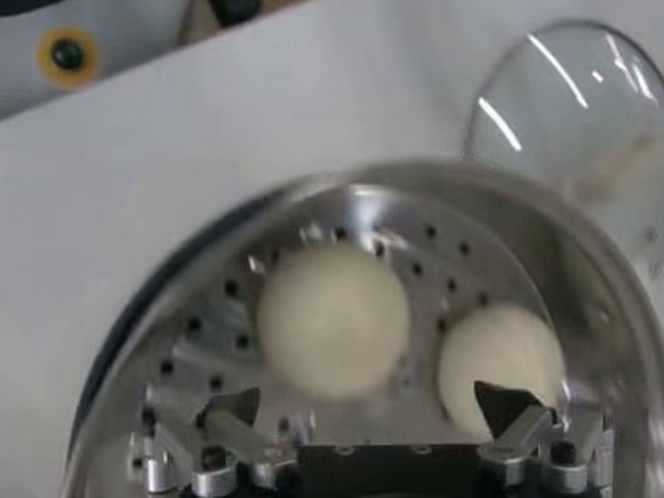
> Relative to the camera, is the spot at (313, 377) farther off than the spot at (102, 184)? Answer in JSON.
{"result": false}
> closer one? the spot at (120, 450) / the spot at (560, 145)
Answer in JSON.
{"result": "spot at (120, 450)"}
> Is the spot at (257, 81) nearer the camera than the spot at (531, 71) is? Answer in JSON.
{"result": true}
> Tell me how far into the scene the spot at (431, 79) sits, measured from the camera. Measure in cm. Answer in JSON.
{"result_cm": 46.6}
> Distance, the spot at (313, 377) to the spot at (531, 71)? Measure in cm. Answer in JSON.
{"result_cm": 39.5}
